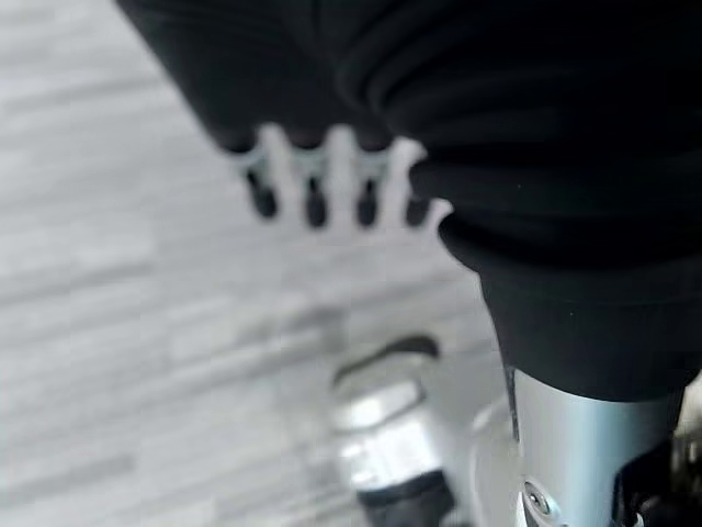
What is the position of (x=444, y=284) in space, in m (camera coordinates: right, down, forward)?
(0.158, 0.003, 0.628)

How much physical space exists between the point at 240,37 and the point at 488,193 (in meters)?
0.073

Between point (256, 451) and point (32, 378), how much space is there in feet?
1.182

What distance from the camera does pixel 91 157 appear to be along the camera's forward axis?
2.063ft

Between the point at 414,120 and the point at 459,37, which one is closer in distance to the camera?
the point at 459,37

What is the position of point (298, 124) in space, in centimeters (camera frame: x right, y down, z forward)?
(-2.0, -5.2, 11.4)

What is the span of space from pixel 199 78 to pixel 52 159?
2.480ft

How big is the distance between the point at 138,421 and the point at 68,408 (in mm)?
105

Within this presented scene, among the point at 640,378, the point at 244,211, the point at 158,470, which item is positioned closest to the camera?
the point at 640,378

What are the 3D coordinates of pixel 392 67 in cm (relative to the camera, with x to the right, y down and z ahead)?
(0.7, -4.5, 7.2)

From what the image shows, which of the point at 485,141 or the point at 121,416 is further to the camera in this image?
the point at 121,416

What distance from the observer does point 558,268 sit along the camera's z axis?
9.7 centimetres

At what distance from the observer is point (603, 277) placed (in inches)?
3.63

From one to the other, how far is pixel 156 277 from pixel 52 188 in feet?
0.834

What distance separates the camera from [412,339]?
0.595 m

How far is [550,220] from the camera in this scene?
96 millimetres

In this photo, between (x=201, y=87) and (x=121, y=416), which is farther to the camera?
(x=121, y=416)

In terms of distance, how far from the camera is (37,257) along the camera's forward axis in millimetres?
571

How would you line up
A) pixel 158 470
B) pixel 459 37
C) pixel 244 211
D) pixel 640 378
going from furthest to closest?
pixel 244 211 → pixel 158 470 → pixel 640 378 → pixel 459 37

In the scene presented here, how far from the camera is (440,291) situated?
2.046ft

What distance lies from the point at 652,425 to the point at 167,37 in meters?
0.159

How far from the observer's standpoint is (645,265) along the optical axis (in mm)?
88

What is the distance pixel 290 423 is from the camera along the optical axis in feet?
1.797
